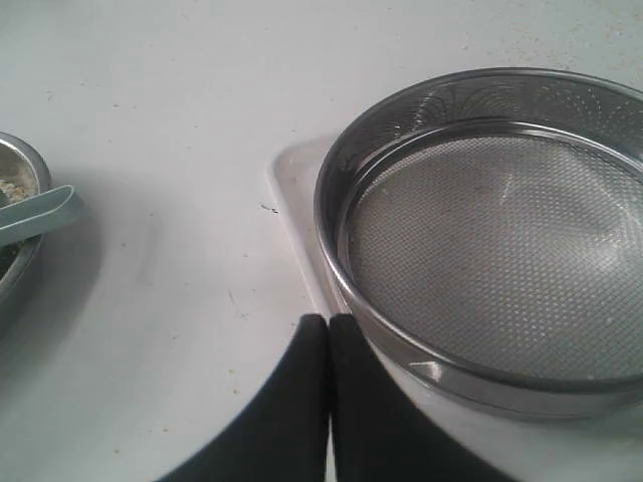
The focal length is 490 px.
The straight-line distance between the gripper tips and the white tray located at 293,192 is 219 millimeters.
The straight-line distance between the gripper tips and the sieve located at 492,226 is 205 millimeters.
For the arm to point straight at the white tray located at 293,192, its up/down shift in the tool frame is 28 millimeters down.
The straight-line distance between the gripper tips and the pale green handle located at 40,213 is 203 millimeters.
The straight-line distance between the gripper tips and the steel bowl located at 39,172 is 253 millimeters.
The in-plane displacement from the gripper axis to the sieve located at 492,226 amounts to 101 millimeters right and 36 millimeters down.
